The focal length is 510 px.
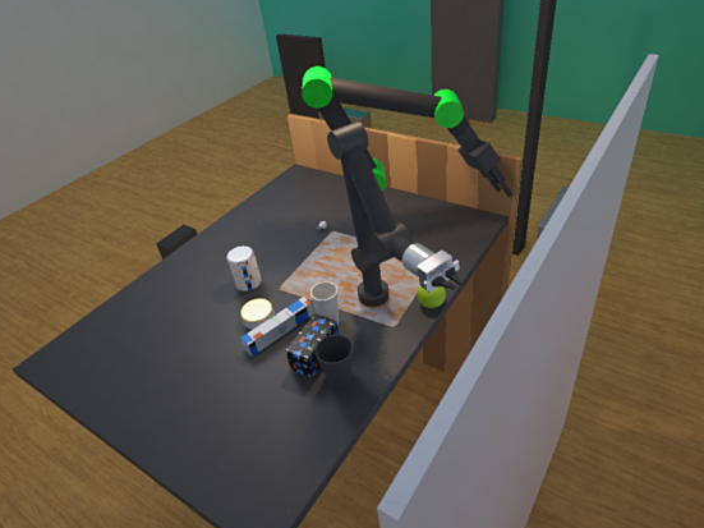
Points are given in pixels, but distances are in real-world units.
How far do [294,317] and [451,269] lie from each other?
47.2cm

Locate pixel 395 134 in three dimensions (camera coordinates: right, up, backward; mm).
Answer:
(145, 432, -1703)

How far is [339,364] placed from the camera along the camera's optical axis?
1.107 meters

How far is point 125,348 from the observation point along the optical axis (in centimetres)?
133.7

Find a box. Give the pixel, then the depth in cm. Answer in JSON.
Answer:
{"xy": [277, 326], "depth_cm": 128.5}

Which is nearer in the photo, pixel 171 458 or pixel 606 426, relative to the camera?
pixel 171 458

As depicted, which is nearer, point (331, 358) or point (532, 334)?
point (532, 334)

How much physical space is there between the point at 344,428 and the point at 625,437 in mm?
1434

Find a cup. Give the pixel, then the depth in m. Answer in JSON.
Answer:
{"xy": [326, 306], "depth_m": 1.249}

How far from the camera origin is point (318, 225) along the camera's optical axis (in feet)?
5.492

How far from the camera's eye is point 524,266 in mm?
640

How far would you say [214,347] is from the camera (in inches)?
51.45

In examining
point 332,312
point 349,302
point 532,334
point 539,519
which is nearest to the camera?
point 532,334

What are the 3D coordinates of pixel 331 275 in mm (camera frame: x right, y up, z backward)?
(-59, -33, -1470)

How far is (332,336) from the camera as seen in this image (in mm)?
1165

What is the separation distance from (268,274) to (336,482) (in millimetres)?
945

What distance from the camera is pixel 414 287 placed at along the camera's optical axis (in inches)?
54.96

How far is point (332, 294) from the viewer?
1297 millimetres

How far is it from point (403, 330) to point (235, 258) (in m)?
0.494

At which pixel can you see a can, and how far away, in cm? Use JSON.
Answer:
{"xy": [256, 313], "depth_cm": 133.3}
